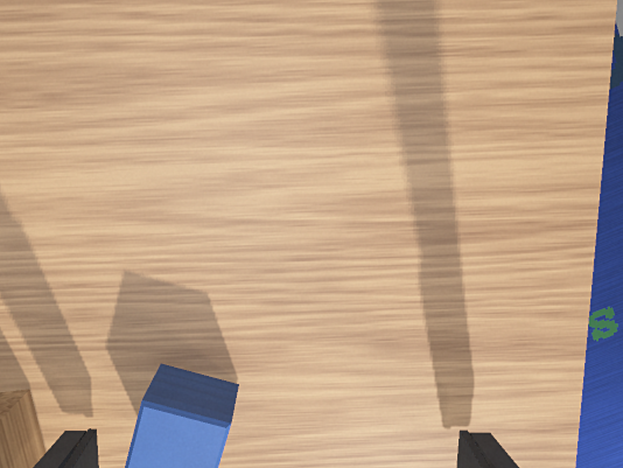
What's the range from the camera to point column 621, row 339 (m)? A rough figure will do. 0.16
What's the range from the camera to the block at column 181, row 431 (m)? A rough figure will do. 0.14
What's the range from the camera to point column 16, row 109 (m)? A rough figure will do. 0.14
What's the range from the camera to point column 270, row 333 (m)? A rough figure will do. 0.16
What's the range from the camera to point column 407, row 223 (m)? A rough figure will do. 0.15
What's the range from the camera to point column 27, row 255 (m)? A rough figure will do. 0.15
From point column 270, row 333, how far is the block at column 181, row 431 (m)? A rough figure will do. 0.04
